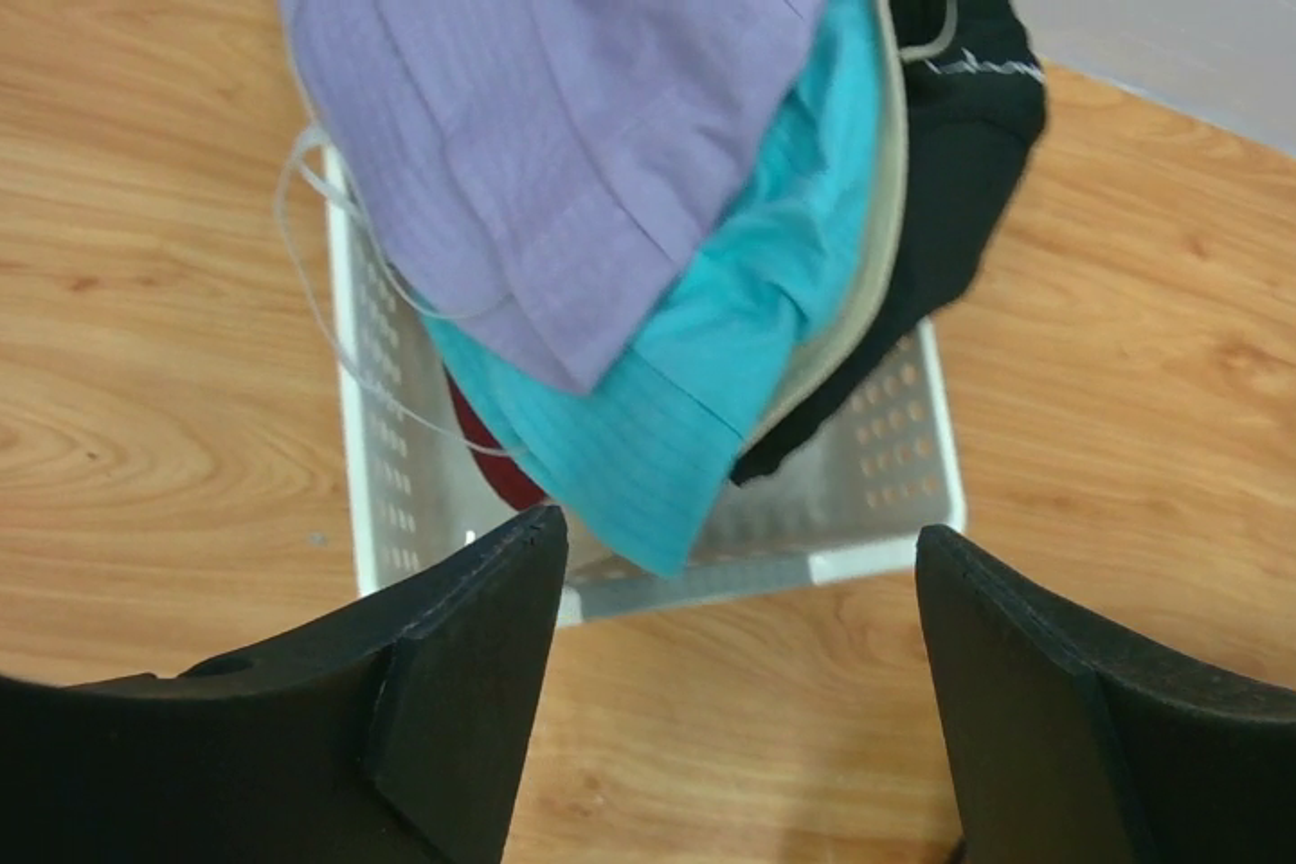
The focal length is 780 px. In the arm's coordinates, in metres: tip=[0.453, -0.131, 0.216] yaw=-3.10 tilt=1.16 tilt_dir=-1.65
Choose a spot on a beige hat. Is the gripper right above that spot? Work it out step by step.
Beige hat: pixel (873, 306)
Going straight down, the gripper lands at: (665, 576)
Offset right in the image ≈ 0.060 m
Offset up in the image ≈ 0.087 m
Image right, in the arm's axes = (cos(yaw), sin(yaw)) = (cos(-3.10), sin(-3.10)) = (-0.999, -0.042)
Image up, in the arm's axes = (-sin(yaw), cos(yaw)) = (0.042, -0.999)
Move = offset right * image right + offset up * image up = 0.060 * (-0.999, -0.042) + 0.087 * (0.042, -0.999) = (-0.056, -0.089) m
New position = tip + move = (0.453, -0.131) + (-0.056, -0.089) = (0.397, -0.220) m
Distance to move = sqrt((-0.056)^2 + (-0.089)^2) = 0.105 m
Lined up (within 0.02 m)? 0.105 >= 0.02, so no
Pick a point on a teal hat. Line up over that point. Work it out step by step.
Teal hat: pixel (724, 378)
Going straight down, the gripper lands at: (665, 576)
Offset right in the image ≈ 0.013 m
Offset up in the image ≈ 0.059 m
Image right, in the arm's axes = (cos(yaw), sin(yaw)) = (cos(-3.10), sin(-3.10)) = (-0.999, -0.042)
Image up, in the arm's axes = (-sin(yaw), cos(yaw)) = (0.042, -0.999)
Move = offset right * image right + offset up * image up = 0.013 * (-0.999, -0.042) + 0.059 * (0.042, -0.999) = (-0.011, -0.059) m
New position = tip + move = (0.453, -0.131) + (-0.011, -0.059) = (0.442, -0.190) m
Distance to move = sqrt((-0.011)^2 + (-0.059)^2) = 0.060 m
Lined up before moving (within 0.02 m)? 0.060 >= 0.02, so no
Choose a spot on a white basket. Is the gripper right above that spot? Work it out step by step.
White basket: pixel (866, 486)
Going straight down, the gripper lands at: (665, 576)
Offset right in the image ≈ 0.102 m
Offset up in the image ≈ 0.052 m
Image right, in the arm's axes = (cos(yaw), sin(yaw)) = (cos(-3.10), sin(-3.10)) = (-0.999, -0.042)
Image up, in the arm's axes = (-sin(yaw), cos(yaw)) = (0.042, -0.999)
Move = offset right * image right + offset up * image up = 0.102 * (-0.999, -0.042) + 0.052 * (0.042, -0.999) = (-0.100, -0.056) m
New position = tip + move = (0.453, -0.131) + (-0.100, -0.056) = (0.353, -0.187) m
Distance to move = sqrt((-0.100)^2 + (-0.056)^2) = 0.115 m
Lined up (within 0.02 m)? 0.115 >= 0.02, so no
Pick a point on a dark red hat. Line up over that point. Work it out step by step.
Dark red hat: pixel (488, 467)
Going straight down, the gripper lands at: (665, 576)
Offset right in the image ≈ -0.058 m
Offset up in the image ≈ 0.044 m
Image right, in the arm's axes = (cos(yaw), sin(yaw)) = (cos(-3.10), sin(-3.10)) = (-0.999, -0.042)
Image up, in the arm's axes = (-sin(yaw), cos(yaw)) = (0.042, -0.999)
Move = offset right * image right + offset up * image up = -0.058 * (-0.999, -0.042) + 0.044 * (0.042, -0.999) = (0.060, -0.042) m
New position = tip + move = (0.453, -0.131) + (0.060, -0.042) = (0.513, -0.173) m
Distance to move = sqrt(0.060^2 + (-0.042)^2) = 0.073 m
Lined up before moving (within 0.02 m)? 0.073 >= 0.02, so no
